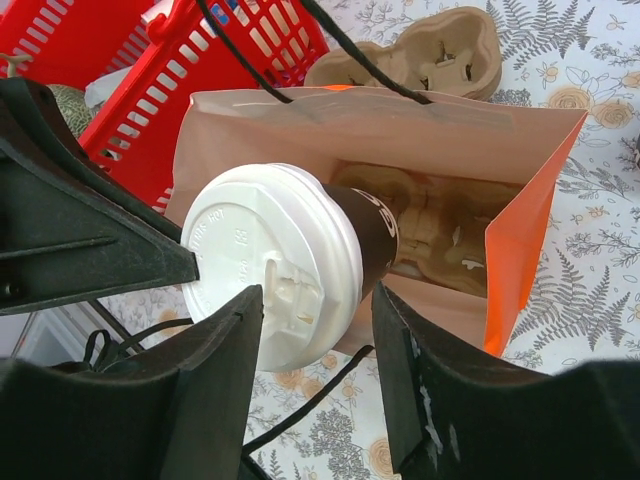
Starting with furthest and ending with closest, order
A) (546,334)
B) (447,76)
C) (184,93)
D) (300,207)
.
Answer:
(447,76), (184,93), (546,334), (300,207)

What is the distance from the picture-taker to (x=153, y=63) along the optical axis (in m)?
0.347

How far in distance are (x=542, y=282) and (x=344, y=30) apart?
0.418 metres

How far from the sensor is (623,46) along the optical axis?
390mm

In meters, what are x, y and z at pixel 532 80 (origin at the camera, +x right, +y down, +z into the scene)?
(0.230, -0.178, 0.421)

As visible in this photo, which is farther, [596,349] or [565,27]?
[565,27]

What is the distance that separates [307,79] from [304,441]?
0.425m

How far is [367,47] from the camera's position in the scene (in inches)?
17.44

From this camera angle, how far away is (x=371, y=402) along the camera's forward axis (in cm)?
42.6

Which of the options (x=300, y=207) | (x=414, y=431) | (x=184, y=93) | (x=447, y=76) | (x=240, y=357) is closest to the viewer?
(x=414, y=431)

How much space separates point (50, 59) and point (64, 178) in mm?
522

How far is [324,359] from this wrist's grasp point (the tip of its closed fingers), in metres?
0.332

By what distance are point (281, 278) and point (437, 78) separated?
382mm

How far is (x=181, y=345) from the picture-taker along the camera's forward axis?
0.088 meters

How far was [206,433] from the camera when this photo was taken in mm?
77

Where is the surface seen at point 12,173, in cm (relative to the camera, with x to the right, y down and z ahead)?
(-12.5, -2.9, 15.8)

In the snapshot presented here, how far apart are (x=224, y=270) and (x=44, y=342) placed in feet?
2.385

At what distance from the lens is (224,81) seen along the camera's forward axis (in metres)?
0.420

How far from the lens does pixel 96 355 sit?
2.061 ft

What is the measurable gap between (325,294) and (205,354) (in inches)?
2.48

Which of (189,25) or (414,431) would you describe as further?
(189,25)

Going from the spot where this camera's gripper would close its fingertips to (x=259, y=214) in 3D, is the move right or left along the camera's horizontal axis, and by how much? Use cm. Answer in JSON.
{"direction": "left", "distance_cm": 2.1}

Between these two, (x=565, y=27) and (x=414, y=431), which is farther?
(x=565, y=27)

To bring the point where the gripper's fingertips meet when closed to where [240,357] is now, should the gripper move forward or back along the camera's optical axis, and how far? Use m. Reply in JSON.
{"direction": "back", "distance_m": 0.042}

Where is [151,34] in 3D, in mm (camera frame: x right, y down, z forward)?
(-141, -176, 325)

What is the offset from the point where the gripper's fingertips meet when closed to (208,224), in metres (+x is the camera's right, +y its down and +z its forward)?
(-0.045, -0.027, 0.015)

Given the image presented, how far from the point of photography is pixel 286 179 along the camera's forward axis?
0.147 m
